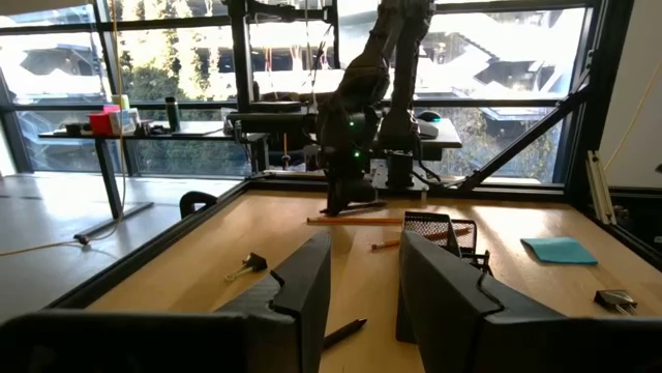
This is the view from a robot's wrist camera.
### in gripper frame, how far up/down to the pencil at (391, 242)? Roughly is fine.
Down: 20 centimeters.

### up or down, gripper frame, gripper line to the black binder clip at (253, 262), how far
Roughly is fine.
Down: 20 centimeters.

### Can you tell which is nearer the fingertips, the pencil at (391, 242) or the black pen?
The black pen.

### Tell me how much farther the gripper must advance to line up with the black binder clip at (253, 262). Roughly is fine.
Around 31 centimeters.

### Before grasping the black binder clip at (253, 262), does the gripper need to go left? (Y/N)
Y.

